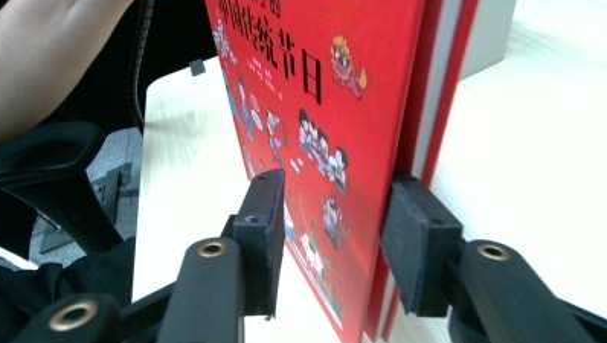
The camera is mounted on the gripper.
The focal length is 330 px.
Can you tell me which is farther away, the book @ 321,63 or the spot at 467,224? The spot at 467,224 sits farther back.
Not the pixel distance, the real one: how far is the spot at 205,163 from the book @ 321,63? Best guess: 0.293m.
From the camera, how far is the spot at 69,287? Depth: 0.368m.
